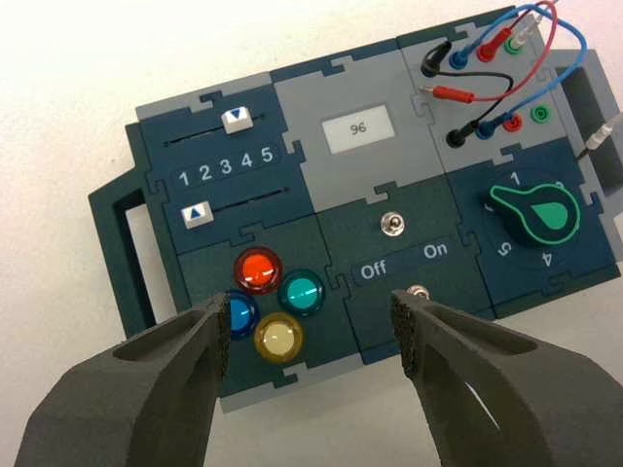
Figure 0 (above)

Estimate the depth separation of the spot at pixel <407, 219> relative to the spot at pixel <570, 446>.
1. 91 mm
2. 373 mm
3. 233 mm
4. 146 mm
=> 3.
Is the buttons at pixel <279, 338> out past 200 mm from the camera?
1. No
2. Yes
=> 2.
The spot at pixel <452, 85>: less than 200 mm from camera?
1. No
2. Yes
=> 1.
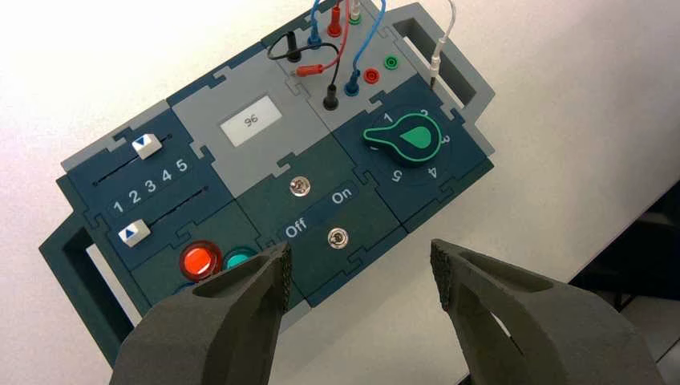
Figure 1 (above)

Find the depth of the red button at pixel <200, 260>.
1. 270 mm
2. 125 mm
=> 1.
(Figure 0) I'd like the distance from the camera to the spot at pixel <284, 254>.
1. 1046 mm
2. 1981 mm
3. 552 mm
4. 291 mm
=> 4.
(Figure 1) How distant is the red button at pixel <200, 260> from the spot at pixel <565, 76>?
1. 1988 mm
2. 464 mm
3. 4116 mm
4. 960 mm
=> 2.
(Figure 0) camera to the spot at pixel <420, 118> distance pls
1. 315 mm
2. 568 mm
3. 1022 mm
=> 1.
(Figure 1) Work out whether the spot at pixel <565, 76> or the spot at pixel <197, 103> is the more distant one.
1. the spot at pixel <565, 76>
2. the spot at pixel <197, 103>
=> 1.
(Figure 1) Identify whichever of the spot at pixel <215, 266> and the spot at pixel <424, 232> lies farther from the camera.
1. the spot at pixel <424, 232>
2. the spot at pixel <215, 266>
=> 1.
